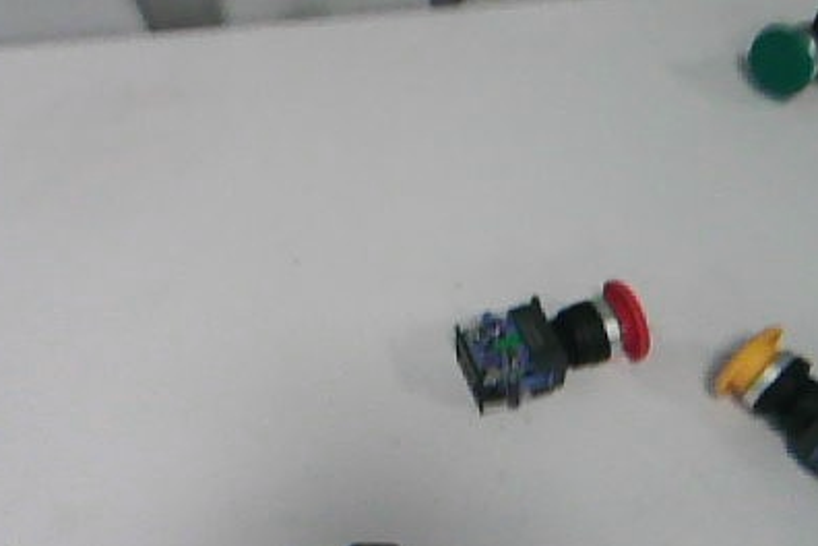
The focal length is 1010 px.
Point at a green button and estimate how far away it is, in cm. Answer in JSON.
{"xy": [783, 54], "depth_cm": 50.7}
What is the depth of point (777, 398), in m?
0.40
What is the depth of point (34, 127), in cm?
55.2
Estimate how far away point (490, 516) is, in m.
0.41
